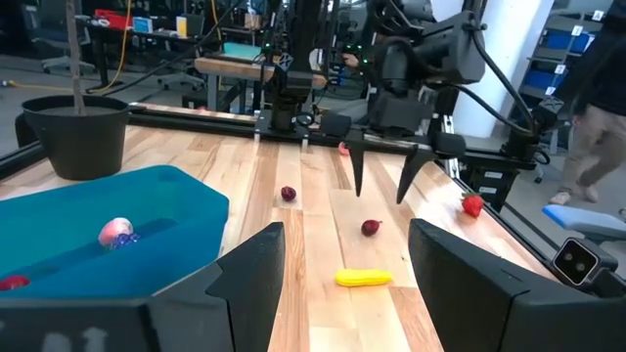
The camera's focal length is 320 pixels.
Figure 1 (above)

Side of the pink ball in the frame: left.
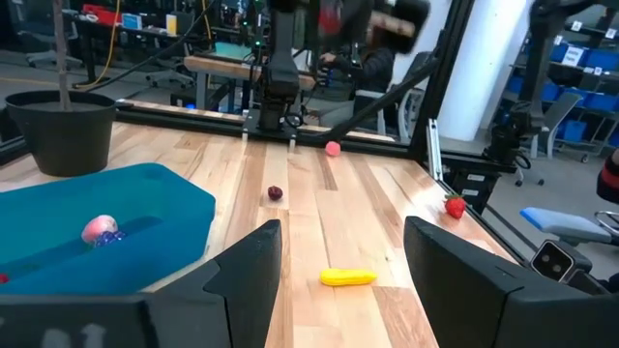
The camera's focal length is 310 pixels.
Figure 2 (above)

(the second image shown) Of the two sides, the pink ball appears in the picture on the left.
